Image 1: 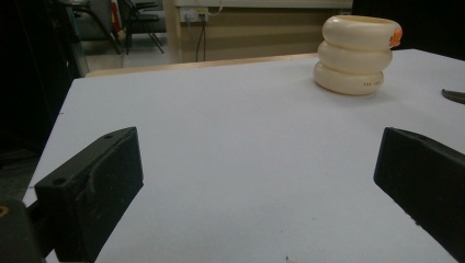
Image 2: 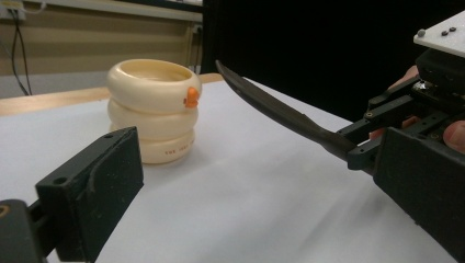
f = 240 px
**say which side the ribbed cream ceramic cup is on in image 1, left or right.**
Right.

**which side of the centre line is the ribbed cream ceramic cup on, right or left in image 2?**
Left.

